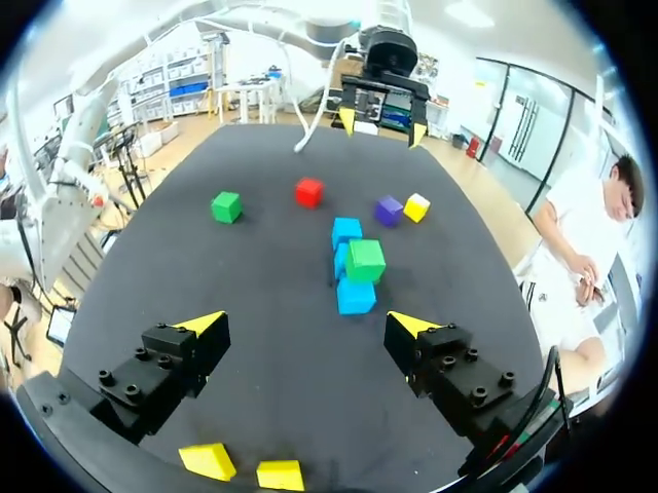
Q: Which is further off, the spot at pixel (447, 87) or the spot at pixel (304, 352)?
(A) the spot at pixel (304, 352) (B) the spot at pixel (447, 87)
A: B
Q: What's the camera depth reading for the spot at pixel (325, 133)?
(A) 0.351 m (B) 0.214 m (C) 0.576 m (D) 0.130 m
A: C
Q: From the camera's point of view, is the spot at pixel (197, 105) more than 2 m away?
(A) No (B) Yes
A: B
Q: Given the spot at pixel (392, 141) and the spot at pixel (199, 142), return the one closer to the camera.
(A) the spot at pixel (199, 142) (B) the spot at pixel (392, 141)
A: B
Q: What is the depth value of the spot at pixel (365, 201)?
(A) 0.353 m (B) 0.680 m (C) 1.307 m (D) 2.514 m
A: A
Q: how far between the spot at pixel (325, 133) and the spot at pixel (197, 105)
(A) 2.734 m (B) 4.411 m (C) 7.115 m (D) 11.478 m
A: B
